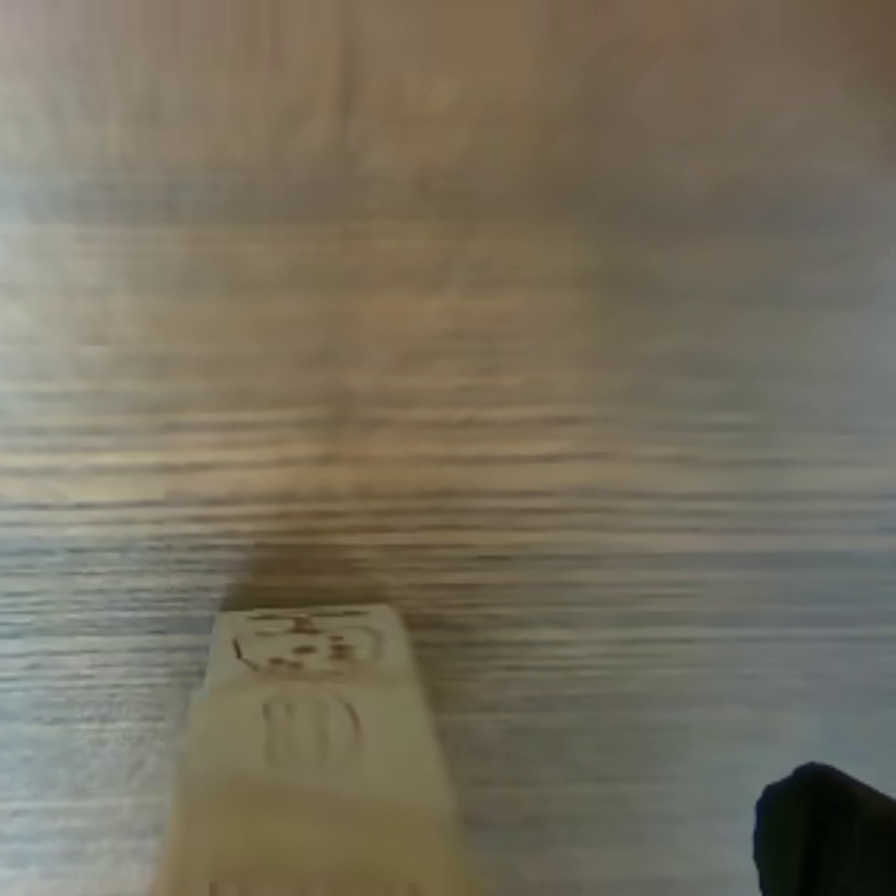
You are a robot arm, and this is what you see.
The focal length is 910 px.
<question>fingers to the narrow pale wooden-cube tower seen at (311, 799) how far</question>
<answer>0.005 m.</answer>
